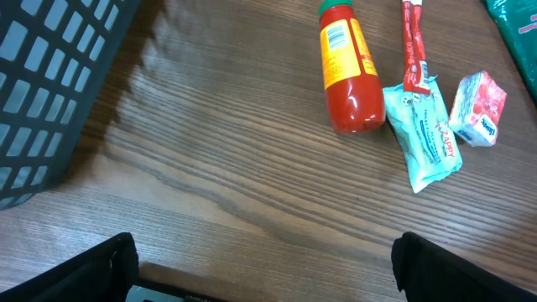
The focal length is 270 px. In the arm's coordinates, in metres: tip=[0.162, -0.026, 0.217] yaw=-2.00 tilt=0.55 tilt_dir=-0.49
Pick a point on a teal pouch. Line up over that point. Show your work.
Teal pouch: at (416, 111)
Where the gripper would land: (260, 197)
Error right in the picture: about 0.178 m
Error up in the picture: about 0.101 m
Picture right, in the arm's axes = (cos(yaw), sin(yaw)) = (cos(-2.00), sin(-2.00)) = (-0.416, -0.909)
Picture up, in the arm's axes = (-sin(yaw), cos(yaw)) = (0.909, -0.416)
Move = error right * picture right + error up * picture up = 0.178 * (-0.416, -0.909) + 0.101 * (0.909, -0.416) = (0.018, -0.204) m
Target = tip + move = (0.162, -0.026) + (0.018, -0.204) = (0.180, -0.230) m
Length of the move = sqrt(0.018^2 + (-0.204)^2) = 0.205 m
Lined up before the move (within 0.02 m)? 0.205 >= 0.02, so no
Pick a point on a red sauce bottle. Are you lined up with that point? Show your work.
Red sauce bottle: at (355, 96)
Where the gripper would land: (260, 197)
Error right in the picture: about 0.096 m
Error up in the picture: about 0.109 m
Picture right, in the arm's axes = (cos(yaw), sin(yaw)) = (cos(-2.00), sin(-2.00)) = (-0.416, -0.909)
Picture up, in the arm's axes = (-sin(yaw), cos(yaw)) = (0.909, -0.416)
Move = error right * picture right + error up * picture up = 0.096 * (-0.416, -0.909) + 0.109 * (0.909, -0.416) = (0.059, -0.133) m
Target = tip + move = (0.162, -0.026) + (0.059, -0.133) = (0.221, -0.159) m
Length of the move = sqrt(0.059^2 + (-0.133)^2) = 0.145 m
Lined up (within 0.02 m)? 0.145 >= 0.02, so no
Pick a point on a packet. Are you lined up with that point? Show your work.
Packet: at (480, 97)
Where the gripper would land: (260, 197)
Error right in the picture: about 0.247 m
Error up in the picture: about 0.116 m
Picture right, in the arm's axes = (cos(yaw), sin(yaw)) = (cos(-2.00), sin(-2.00)) = (-0.416, -0.909)
Picture up, in the arm's axes = (-sin(yaw), cos(yaw)) = (0.909, -0.416)
Move = error right * picture right + error up * picture up = 0.247 * (-0.416, -0.909) + 0.116 * (0.909, -0.416) = (0.003, -0.273) m
Target = tip + move = (0.162, -0.026) + (0.003, -0.273) = (0.165, -0.299) m
Length of the move = sqrt(0.003^2 + (-0.273)^2) = 0.273 m
Lined up (within 0.02 m)? 0.273 >= 0.02, so no
